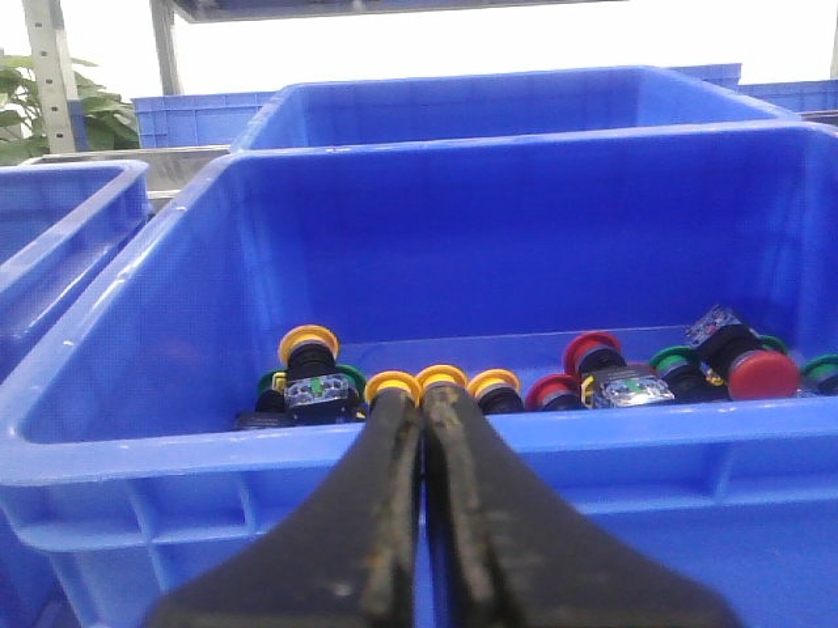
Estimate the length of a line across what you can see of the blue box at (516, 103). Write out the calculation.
Real size: about 42.4 cm
Edges: (254, 118), (731, 92)
Apparent size = sqrt((731 - 254)^2 + (118 - 92)^2) = 478 px
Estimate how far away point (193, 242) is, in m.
0.353
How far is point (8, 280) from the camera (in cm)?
28.1
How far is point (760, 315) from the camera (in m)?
0.505
